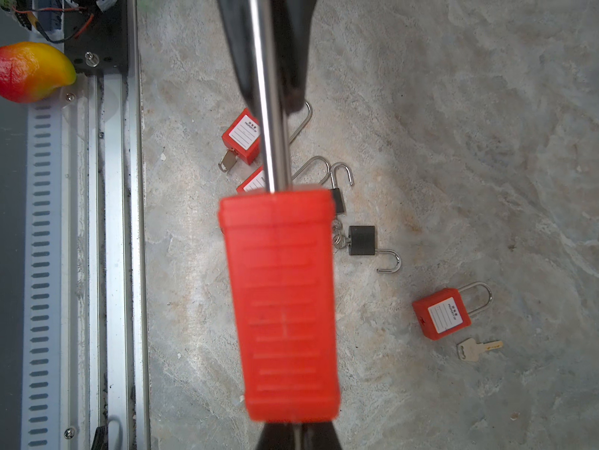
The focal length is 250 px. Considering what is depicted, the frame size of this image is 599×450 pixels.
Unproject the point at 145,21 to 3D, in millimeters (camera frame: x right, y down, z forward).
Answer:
(-198, -242, 334)

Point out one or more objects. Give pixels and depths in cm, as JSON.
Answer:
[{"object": "loose key", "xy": [479, 348], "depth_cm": 28.7}]

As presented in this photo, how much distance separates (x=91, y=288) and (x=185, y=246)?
113mm

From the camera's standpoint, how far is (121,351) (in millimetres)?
268

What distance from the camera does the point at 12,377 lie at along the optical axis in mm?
255

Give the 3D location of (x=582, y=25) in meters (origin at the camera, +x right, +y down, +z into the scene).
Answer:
(0.366, -0.241, 0.360)

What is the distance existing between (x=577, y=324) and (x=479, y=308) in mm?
117

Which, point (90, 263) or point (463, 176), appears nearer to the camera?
point (90, 263)

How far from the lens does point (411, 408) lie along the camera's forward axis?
275mm

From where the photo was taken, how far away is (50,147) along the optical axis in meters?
0.297

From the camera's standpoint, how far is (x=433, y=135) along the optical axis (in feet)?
1.071

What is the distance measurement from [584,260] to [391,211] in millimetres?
235

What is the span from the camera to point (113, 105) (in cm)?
31.3

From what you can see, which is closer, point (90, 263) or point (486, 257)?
point (90, 263)

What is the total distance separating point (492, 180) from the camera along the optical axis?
0.321 metres

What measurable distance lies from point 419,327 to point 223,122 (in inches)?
12.85

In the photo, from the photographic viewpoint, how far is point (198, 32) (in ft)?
1.097
